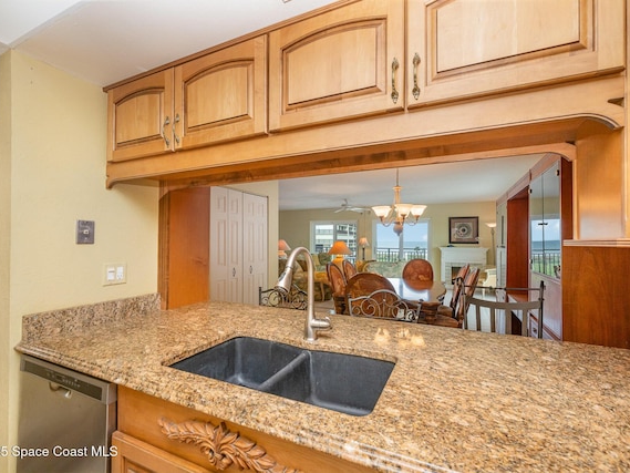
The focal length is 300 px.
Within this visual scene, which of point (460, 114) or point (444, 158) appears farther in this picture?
point (444, 158)

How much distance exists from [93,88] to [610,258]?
238cm

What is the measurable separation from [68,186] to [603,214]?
206cm

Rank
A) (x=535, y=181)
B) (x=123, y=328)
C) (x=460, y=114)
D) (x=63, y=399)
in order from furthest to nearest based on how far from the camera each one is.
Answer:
(x=535, y=181), (x=123, y=328), (x=63, y=399), (x=460, y=114)

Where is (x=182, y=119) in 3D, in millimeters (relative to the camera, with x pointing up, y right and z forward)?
(505, -569, 1310)

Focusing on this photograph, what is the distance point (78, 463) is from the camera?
1.09 meters

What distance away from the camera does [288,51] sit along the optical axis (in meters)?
1.09

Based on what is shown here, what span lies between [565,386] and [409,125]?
33.9 inches

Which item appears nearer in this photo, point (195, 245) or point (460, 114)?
point (460, 114)

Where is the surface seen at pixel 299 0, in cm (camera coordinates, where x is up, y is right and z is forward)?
(78, -5, 100)

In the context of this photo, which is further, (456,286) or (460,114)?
(456,286)

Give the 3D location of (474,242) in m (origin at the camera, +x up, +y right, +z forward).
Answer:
(-0.13, 3.93, 7.36)

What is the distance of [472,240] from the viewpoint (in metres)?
7.39

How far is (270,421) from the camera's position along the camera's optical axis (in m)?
0.70

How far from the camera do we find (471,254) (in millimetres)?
7184

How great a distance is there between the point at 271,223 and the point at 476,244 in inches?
210

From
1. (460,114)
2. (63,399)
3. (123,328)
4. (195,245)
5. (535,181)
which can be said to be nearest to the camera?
(460,114)

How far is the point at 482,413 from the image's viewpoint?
2.29ft

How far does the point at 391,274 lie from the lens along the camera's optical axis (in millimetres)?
7372

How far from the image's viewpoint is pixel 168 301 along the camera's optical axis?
1.84 meters

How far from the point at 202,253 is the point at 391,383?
157 centimetres

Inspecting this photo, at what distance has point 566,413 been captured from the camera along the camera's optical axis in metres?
0.69

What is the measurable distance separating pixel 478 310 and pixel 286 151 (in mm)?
1701
